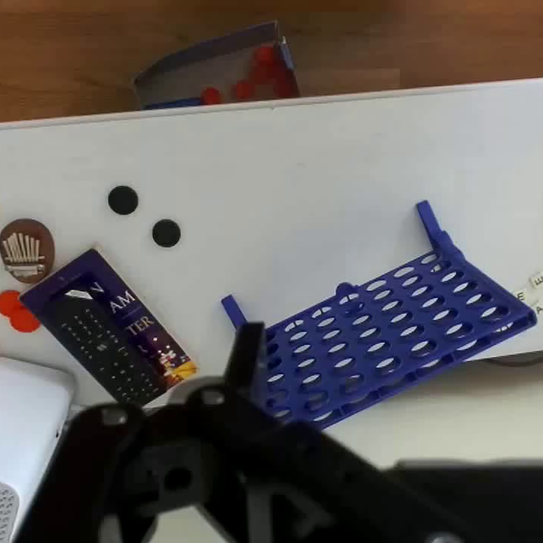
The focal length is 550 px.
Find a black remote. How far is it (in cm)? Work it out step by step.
Pixel: (79, 323)
Endpoints: (54, 296), (151, 399)
Span in the image = sqrt((151 - 54)^2 + (399 - 296)^2) = 141 px
Real span ≈ 15.9 cm
Distance = focal length * real span / span in the image = 550 * 15.9 / 141 = 62.0 cm
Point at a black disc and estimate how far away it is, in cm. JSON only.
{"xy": [167, 232], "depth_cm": 63.6}
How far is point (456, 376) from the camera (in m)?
0.787
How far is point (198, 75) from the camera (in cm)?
101.4
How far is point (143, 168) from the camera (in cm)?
60.9
